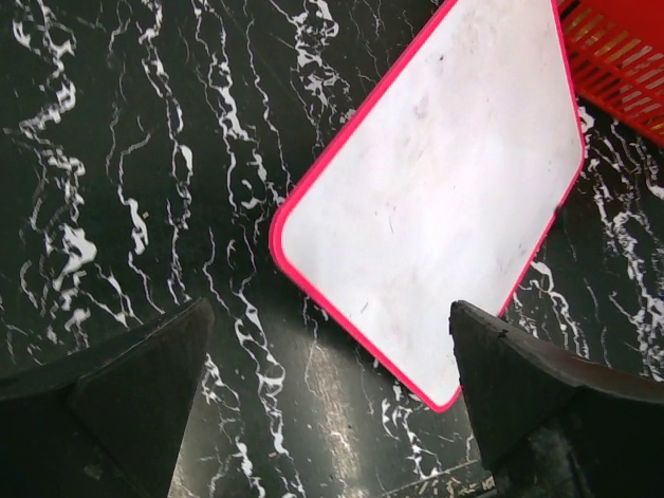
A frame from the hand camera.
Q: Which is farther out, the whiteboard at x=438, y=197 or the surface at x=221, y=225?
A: The surface at x=221, y=225.
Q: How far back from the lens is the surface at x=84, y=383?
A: 7.4 centimeters.
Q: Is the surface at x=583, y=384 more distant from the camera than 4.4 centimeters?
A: Yes.
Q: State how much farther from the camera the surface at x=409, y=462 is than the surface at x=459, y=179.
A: 7.0 centimeters.
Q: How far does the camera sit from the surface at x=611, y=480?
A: 6.4 centimeters.
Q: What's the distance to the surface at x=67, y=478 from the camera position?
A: 7.1 centimeters.
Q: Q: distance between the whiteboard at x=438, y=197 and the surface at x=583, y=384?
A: 25.4 centimeters.
